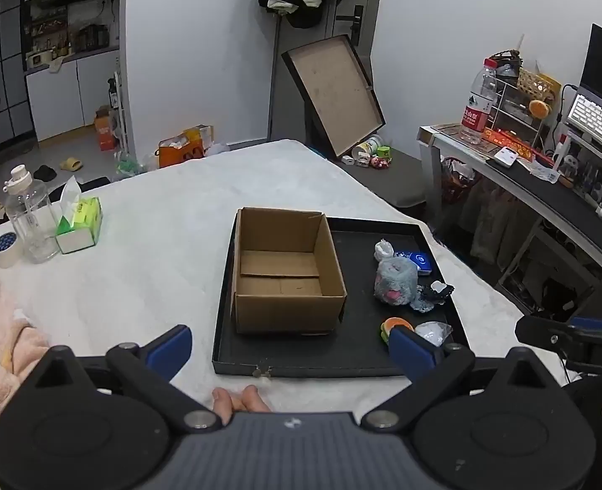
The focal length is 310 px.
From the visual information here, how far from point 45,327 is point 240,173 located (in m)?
0.637

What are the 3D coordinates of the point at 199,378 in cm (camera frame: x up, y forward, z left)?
(-18.7, 39.2, 14.2)

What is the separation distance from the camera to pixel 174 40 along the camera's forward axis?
50.92 inches

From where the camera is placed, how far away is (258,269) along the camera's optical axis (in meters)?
0.551

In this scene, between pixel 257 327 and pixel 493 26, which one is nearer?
pixel 257 327

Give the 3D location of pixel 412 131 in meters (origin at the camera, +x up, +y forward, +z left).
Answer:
(0.470, 1.169, -0.460)

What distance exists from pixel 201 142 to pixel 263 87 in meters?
0.573

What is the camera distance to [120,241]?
0.600 meters

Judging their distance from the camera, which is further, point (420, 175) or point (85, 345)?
point (420, 175)

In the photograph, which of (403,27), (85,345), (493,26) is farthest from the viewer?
(403,27)

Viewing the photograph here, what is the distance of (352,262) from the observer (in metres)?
0.610

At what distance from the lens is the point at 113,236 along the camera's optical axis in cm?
61.0

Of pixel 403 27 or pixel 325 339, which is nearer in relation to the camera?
pixel 325 339

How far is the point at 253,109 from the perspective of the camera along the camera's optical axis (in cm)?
186.5

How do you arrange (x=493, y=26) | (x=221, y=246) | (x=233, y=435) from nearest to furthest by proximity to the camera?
1. (x=233, y=435)
2. (x=221, y=246)
3. (x=493, y=26)

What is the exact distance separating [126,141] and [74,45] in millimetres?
1494

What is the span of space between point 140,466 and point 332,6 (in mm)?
1703

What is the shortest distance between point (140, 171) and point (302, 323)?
150.9 centimetres

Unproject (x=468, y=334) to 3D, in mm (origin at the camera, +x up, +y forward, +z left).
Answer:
(-163, 497, -311)

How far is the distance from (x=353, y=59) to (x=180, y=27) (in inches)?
37.79

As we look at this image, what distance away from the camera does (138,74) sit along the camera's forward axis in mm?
1298

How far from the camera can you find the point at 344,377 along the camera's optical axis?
0.420m

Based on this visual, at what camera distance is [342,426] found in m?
0.056
